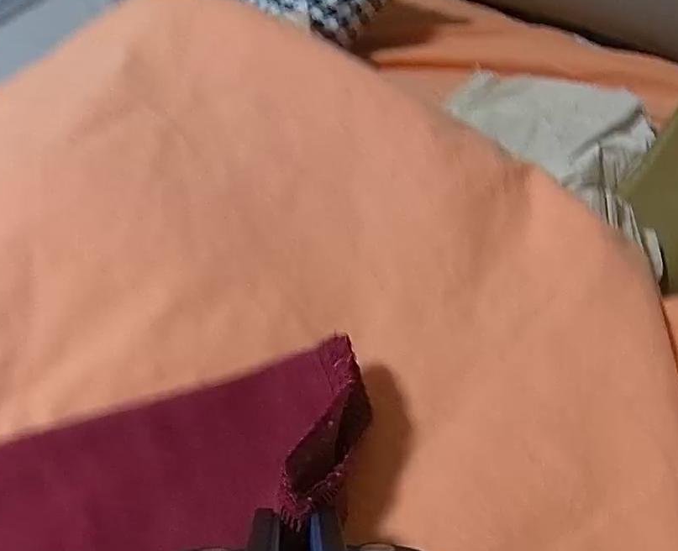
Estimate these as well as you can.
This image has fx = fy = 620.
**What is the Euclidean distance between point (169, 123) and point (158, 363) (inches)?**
I get 5.5 in.

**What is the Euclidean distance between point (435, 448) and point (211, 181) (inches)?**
I get 6.0 in.

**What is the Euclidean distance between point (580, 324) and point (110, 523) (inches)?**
I get 6.1 in.

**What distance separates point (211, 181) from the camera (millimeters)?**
Depth: 263 mm.

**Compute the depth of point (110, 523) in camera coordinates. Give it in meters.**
Roughly 0.157 m.

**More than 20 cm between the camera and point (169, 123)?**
Yes.

